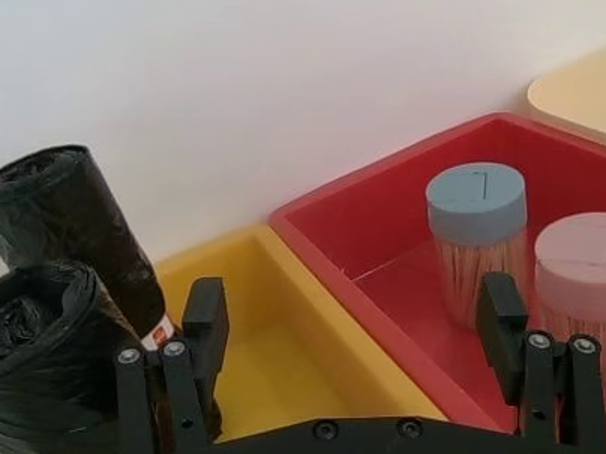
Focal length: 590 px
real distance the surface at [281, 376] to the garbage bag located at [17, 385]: 226 mm.
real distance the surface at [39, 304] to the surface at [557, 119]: 342 mm.
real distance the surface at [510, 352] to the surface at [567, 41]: 364 mm.
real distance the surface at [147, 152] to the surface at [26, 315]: 185 mm.
